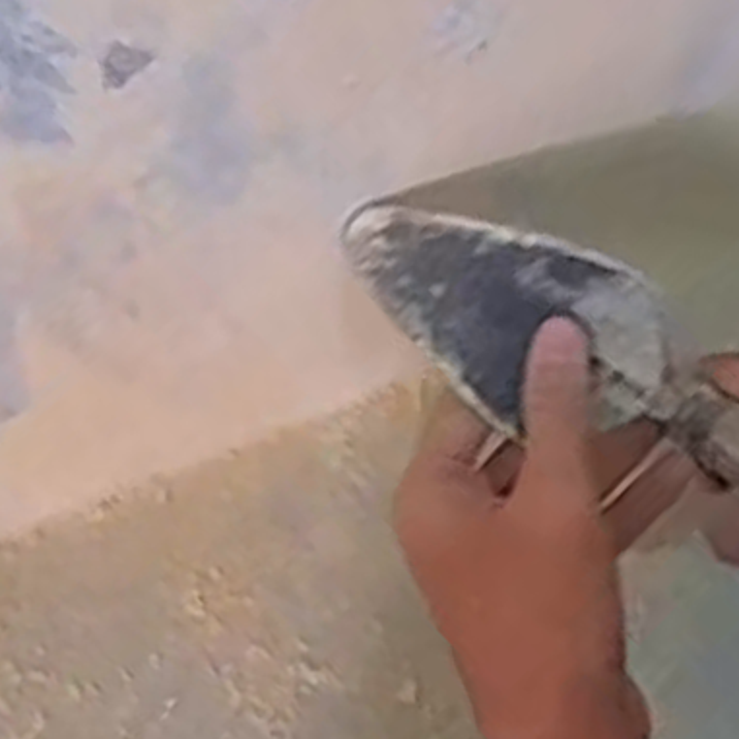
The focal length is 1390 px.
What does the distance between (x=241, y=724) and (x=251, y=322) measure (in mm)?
142

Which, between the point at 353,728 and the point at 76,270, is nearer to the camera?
the point at 76,270

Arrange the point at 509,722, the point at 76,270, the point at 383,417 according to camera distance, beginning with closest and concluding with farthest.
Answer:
the point at 509,722 → the point at 76,270 → the point at 383,417

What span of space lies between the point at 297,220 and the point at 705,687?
0.771ft

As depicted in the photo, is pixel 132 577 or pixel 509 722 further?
pixel 132 577

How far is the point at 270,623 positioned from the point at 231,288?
0.429 ft

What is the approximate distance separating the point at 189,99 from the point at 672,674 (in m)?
0.288

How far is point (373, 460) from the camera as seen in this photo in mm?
554

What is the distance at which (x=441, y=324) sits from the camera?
0.455 metres

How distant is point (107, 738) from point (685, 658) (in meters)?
0.213

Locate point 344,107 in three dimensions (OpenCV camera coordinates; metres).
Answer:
(-0.008, -0.079, 0.415)

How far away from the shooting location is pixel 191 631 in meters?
0.519

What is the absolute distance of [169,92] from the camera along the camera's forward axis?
0.375m

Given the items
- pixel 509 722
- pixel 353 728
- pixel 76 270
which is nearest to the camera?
pixel 509 722

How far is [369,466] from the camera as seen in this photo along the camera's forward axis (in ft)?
1.815

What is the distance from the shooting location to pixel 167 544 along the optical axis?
0.534 m

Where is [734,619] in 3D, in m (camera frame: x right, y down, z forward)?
(0.138, 0.094, 0.528)

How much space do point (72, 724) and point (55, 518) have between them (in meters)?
0.078

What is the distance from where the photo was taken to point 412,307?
45.6 cm

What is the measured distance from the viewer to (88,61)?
1.149 ft

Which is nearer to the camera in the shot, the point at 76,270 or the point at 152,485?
the point at 76,270

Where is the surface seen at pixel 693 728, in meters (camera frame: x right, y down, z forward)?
(0.120, 0.132, 0.522)

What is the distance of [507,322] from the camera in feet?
1.484
